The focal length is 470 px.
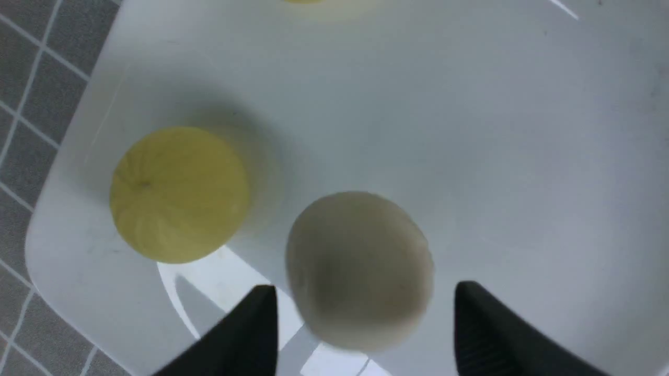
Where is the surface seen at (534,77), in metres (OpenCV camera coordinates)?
(0.069, -0.043, 0.172)

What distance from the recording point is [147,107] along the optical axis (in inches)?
8.78

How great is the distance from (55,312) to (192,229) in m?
0.138

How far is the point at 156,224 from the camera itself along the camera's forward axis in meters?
0.185

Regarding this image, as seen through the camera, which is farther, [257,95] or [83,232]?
[83,232]

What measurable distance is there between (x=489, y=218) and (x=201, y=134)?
12.1cm

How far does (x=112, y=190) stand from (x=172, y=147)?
31 mm

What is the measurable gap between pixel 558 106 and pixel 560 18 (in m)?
0.030

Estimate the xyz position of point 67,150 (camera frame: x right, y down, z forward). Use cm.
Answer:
(-13.8, -2.3, 23.7)

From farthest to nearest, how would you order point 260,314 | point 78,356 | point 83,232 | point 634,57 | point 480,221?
point 78,356
point 83,232
point 480,221
point 634,57
point 260,314

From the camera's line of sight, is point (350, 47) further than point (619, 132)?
Yes

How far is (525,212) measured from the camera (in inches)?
7.11

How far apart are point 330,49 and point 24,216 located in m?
0.193

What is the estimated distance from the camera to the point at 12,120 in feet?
0.828

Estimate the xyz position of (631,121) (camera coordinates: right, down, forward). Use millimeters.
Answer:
(98, -26, 163)

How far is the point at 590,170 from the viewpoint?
0.171 metres

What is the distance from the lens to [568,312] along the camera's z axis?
0.180 meters

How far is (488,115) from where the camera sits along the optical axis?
180 millimetres

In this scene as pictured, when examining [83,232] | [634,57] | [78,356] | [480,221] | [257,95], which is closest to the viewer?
[634,57]

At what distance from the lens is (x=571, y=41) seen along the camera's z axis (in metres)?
0.165

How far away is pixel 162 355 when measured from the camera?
23.7cm

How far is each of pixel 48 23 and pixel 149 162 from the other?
4.47 inches
